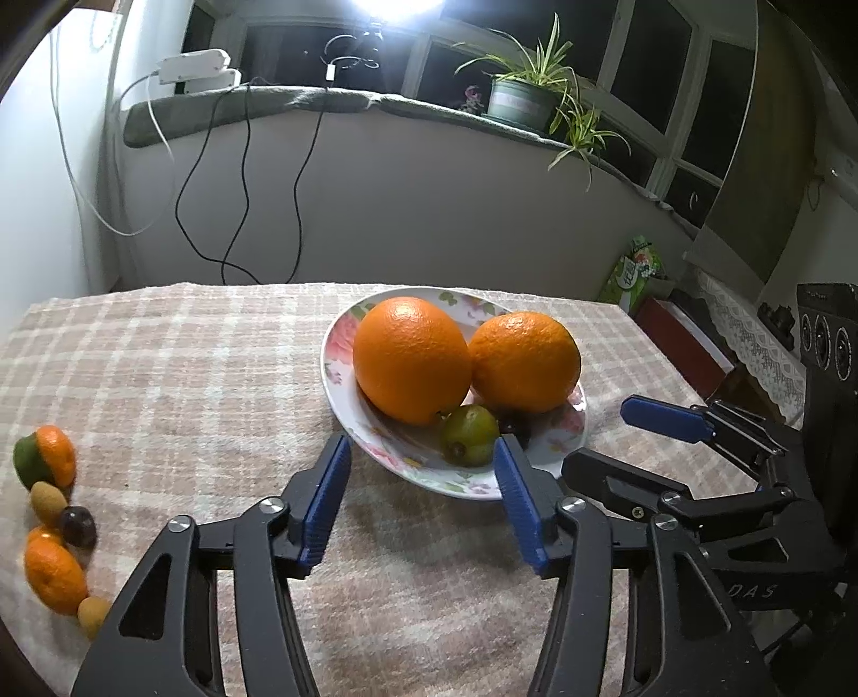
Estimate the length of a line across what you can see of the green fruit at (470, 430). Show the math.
True size ≈ 3.3 cm
Opposite edges: (470, 405), (470, 466)
Size in the image = 466 - 405 = 61 px
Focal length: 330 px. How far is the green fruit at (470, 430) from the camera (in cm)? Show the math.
Depth = focal length * true size / size in the image = 330 * 3.3 / 61 = 17.9 cm
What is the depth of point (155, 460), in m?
0.136
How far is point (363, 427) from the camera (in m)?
0.161
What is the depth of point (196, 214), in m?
0.404
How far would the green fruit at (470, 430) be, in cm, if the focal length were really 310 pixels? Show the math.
Depth = focal length * true size / size in the image = 310 * 3.3 / 61 = 16.8 cm
